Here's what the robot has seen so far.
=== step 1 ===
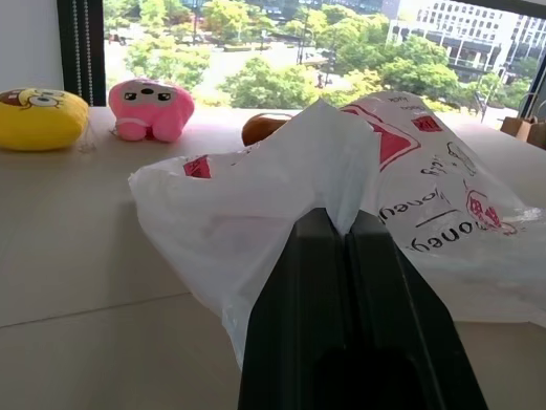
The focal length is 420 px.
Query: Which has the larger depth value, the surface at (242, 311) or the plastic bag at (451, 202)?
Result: the plastic bag at (451, 202)
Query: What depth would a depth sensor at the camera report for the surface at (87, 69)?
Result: 74.4 centimetres
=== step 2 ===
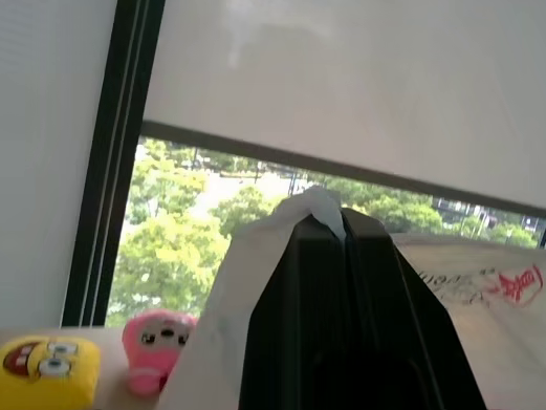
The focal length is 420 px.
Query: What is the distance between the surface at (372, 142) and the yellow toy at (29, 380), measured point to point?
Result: 58.3 centimetres
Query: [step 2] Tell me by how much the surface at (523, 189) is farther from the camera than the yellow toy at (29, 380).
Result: 50.6 centimetres
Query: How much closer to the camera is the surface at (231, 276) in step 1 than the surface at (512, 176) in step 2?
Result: 69.0 centimetres
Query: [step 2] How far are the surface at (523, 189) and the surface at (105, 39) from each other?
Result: 81.4 centimetres
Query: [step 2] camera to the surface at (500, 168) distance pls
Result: 80.4 centimetres
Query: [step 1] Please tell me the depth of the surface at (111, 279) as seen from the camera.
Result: 26.4 centimetres
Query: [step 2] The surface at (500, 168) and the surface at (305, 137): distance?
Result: 42.2 centimetres
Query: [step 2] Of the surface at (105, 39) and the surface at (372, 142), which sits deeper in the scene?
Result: the surface at (372, 142)
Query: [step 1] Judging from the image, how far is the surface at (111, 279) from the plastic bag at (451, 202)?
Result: 20.5 centimetres
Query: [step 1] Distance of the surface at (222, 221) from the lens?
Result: 13.5 centimetres
